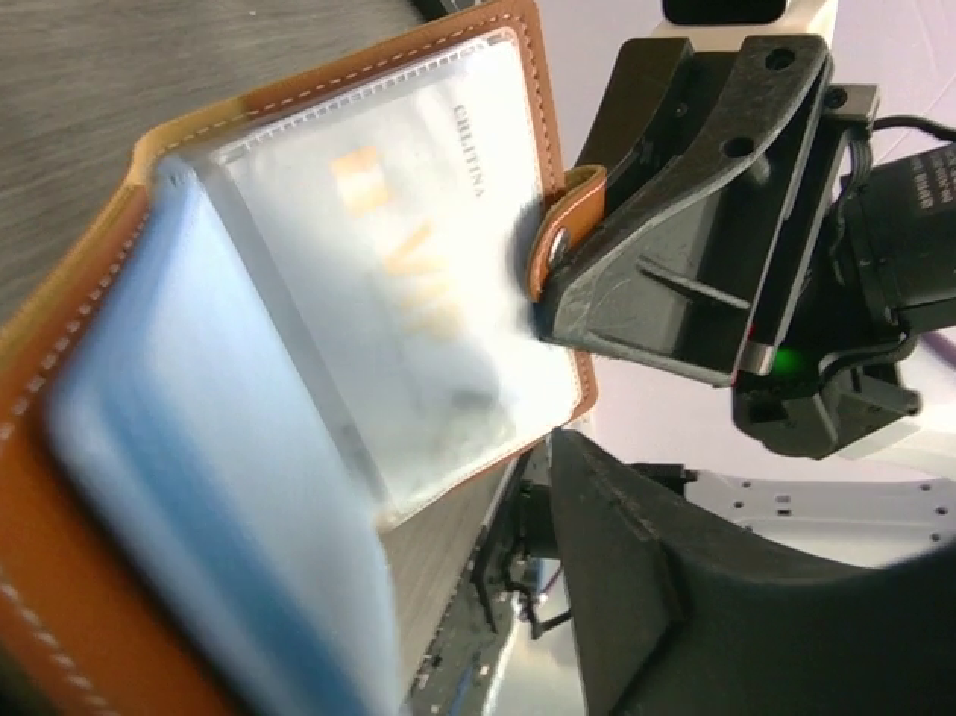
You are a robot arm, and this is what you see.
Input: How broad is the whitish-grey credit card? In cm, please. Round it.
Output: It's about 6 centimetres across.
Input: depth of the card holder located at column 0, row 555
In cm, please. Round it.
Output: The camera is 4 centimetres from the card holder located at column 0, row 555.
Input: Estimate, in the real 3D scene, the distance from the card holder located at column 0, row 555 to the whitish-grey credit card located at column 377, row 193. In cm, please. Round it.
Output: The distance is about 9 centimetres.
